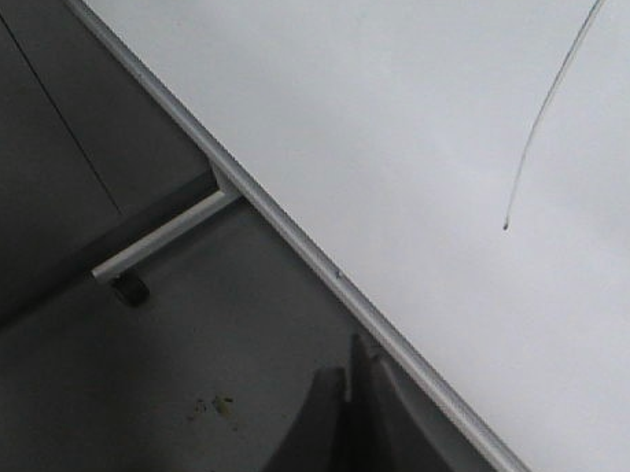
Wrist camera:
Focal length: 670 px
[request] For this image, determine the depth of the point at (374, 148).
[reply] I'd say 42.6 centimeters.
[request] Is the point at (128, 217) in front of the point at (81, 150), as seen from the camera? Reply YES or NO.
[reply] NO.
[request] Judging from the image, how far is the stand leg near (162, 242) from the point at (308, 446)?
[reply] 122.7 centimeters or so.
